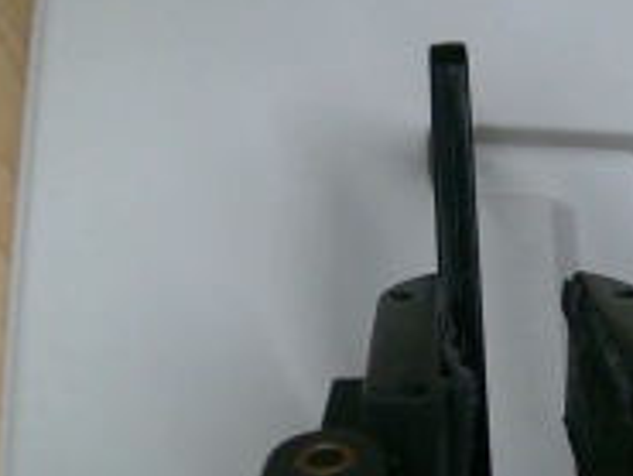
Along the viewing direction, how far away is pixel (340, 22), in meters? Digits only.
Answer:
0.173
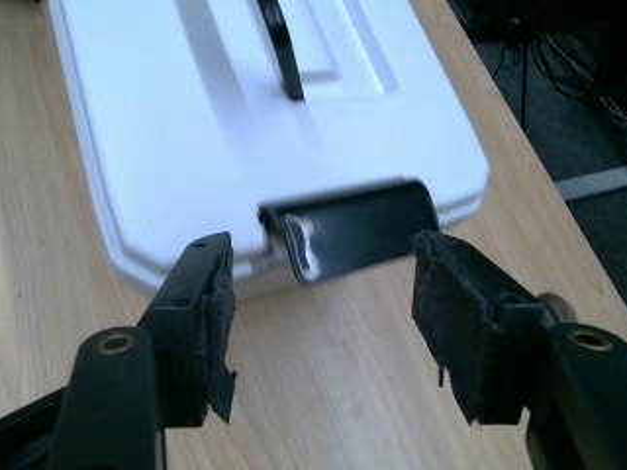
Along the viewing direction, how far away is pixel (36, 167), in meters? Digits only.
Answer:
0.283
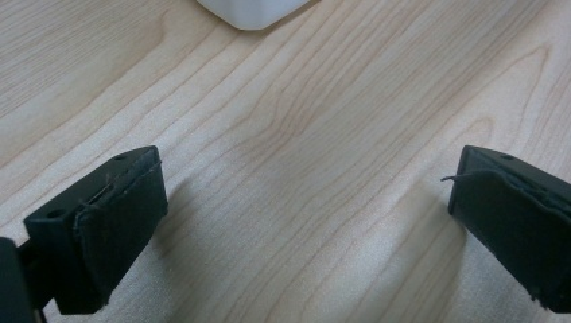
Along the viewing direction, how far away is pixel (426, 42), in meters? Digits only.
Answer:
0.127
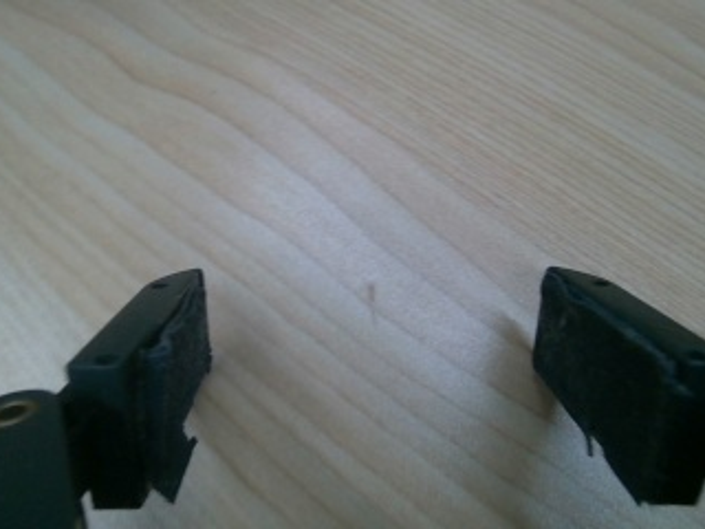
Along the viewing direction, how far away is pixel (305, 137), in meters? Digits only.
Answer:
0.134
